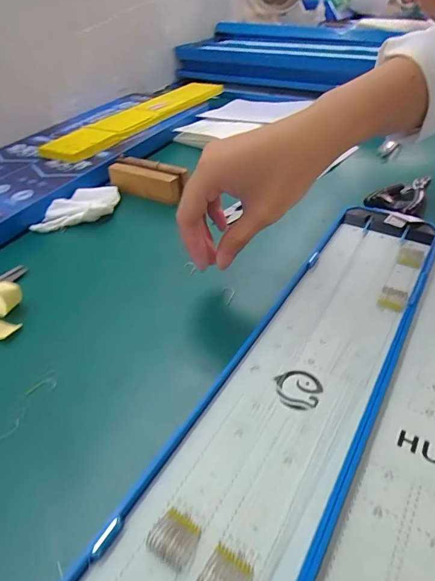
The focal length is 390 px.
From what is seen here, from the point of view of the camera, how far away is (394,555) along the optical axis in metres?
0.177

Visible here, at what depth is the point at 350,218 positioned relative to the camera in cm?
38.5

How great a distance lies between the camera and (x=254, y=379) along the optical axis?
0.253 m

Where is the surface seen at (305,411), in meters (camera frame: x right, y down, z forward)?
(0.053, 0.072, 0.234)

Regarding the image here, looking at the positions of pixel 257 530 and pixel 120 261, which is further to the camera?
pixel 120 261

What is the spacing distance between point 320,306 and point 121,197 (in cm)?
27.0

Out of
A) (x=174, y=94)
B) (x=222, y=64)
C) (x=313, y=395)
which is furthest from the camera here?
(x=222, y=64)

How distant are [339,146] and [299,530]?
220 millimetres

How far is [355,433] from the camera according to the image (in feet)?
0.728

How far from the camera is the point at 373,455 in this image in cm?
21.2

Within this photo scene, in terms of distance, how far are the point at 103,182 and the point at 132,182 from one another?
5.9 centimetres

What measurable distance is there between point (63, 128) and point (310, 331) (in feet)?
1.738

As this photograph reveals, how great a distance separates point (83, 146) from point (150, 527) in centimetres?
44.8

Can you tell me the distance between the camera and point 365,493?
0.197 m

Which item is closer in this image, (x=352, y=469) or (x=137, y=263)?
(x=352, y=469)

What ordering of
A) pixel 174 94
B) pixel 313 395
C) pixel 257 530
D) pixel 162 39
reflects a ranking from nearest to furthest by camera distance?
pixel 257 530
pixel 313 395
pixel 174 94
pixel 162 39

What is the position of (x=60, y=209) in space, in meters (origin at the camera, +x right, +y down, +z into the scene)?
(-0.171, -0.088, 0.417)

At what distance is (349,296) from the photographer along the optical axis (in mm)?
309

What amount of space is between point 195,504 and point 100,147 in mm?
448

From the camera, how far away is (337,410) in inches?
9.18

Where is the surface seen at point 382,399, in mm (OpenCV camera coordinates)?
(100, 66, 237)

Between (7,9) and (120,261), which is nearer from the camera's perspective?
(120,261)

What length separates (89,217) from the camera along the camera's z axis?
415 mm
